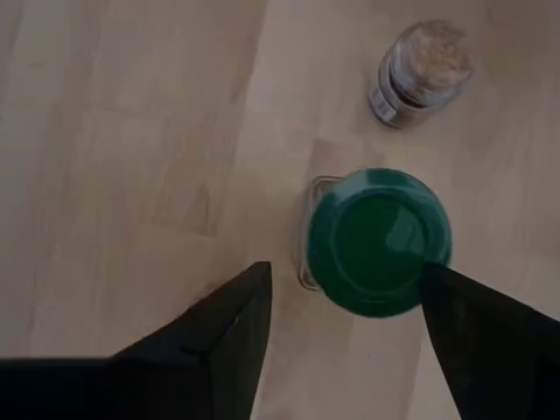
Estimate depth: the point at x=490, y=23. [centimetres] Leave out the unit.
23.4
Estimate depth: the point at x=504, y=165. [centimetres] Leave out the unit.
23.2
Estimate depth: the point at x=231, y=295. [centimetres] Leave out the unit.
8.2
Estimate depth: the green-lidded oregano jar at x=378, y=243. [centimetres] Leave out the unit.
10.9
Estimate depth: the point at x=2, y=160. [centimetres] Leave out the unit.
22.5
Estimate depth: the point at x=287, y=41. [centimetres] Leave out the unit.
23.1
